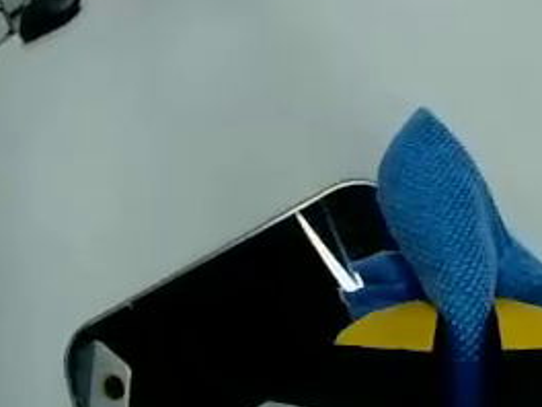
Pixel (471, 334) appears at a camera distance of 3.6 inches.
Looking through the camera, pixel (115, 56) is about 13.2 inches away.
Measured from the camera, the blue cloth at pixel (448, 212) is 4.2 inches away.
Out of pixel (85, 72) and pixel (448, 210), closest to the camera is pixel (448, 210).
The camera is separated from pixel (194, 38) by 12.2 inches.
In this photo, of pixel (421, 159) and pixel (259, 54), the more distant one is pixel (259, 54).
